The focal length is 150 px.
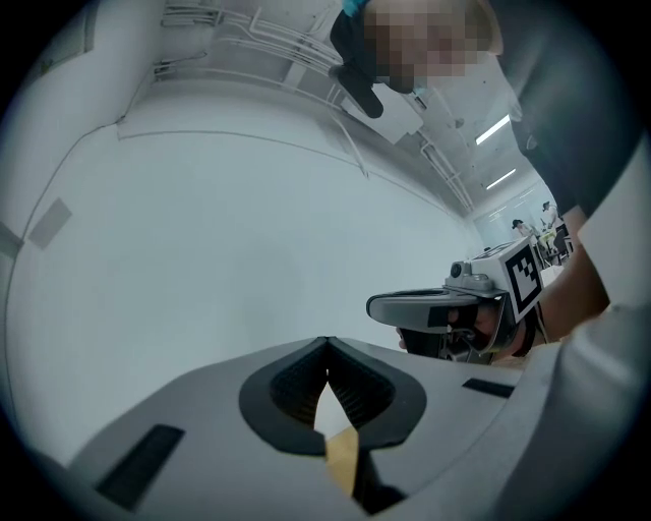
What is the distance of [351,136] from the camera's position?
4.677 feet

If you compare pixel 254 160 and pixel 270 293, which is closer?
pixel 270 293

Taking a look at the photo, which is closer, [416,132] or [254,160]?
[254,160]

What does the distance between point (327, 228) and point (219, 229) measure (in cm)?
42.7

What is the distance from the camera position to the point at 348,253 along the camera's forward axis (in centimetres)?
68.5

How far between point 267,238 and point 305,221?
189 mm

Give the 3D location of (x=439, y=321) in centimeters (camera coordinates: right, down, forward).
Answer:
(10.1, 5.2, 11.1)

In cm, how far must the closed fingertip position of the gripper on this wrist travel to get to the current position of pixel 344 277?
52.2

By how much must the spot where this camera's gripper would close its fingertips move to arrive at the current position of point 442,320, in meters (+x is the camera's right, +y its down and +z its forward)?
(0.095, -0.003, 0.001)

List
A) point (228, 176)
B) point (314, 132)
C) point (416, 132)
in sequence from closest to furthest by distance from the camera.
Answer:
point (228, 176) → point (314, 132) → point (416, 132)

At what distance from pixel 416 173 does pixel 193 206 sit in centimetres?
319.7

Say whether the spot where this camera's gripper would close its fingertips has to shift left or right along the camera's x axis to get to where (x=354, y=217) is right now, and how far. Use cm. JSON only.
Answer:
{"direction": "right", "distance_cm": 15.5}

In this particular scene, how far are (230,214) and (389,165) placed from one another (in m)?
1.867

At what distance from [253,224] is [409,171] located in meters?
2.632

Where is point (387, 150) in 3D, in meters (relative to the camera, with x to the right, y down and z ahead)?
(0.970, -1.743, 1.992)

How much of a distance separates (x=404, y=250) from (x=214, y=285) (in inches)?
41.00

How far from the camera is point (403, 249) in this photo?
3.156 feet

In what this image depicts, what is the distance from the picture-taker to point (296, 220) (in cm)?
60.8

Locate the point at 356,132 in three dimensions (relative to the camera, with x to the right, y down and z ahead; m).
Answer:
(0.410, -1.662, 1.618)

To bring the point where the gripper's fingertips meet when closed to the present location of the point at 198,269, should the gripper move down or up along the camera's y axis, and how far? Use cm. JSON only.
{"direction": "up", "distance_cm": 3.3}

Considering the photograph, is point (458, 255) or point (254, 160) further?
point (458, 255)

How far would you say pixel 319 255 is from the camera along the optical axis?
0.602m

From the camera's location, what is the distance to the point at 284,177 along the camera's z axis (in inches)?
26.14

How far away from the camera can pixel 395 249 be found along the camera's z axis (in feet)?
2.971

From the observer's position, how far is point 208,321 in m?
0.340

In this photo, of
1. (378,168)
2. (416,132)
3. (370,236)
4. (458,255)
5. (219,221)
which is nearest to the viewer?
(219,221)

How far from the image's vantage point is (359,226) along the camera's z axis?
0.802 metres
